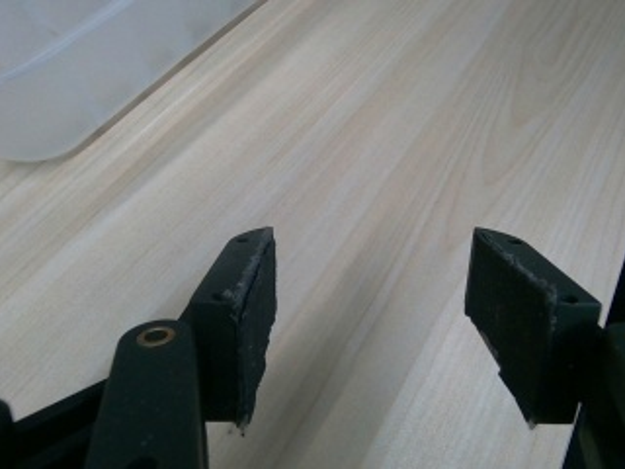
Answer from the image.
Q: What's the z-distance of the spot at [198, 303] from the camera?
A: 2.9 inches, roughly.
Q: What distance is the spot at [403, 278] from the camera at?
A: Roughly 6.5 inches from the viewpoint.
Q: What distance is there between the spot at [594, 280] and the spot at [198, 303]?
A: Around 6.8 inches.
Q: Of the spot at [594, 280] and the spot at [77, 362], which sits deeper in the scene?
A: Farther: the spot at [594, 280]
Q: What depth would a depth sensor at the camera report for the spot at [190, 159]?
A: 7.1 inches or so.
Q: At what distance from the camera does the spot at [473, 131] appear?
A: Estimated at 7.9 inches.
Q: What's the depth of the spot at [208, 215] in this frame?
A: Looks like 6.7 inches.
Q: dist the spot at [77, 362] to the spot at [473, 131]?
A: Just about 7.4 inches.
